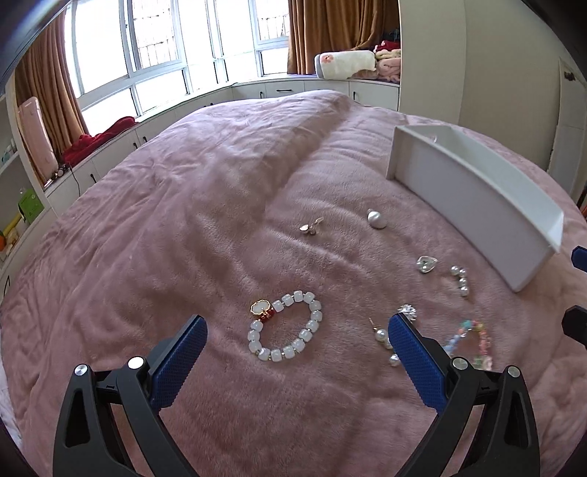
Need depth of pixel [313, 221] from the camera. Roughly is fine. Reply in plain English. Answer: The camera sees pixel [313, 221] at a depth of 27cm.
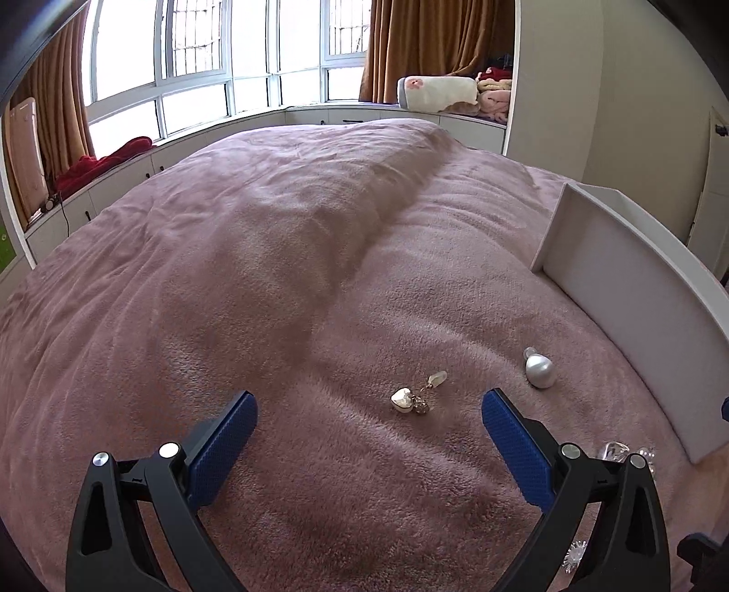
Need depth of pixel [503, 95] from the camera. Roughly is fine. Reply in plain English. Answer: The camera sees pixel [503, 95] at a depth of 102cm.
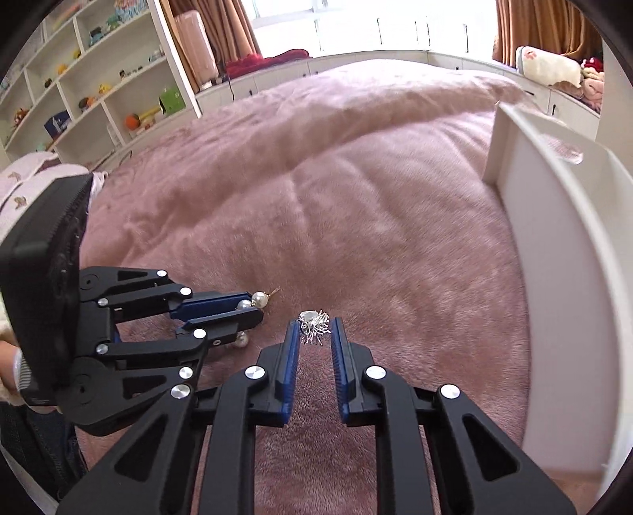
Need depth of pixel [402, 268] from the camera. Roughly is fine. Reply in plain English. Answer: The camera sees pixel [402, 268] at a depth of 18cm.
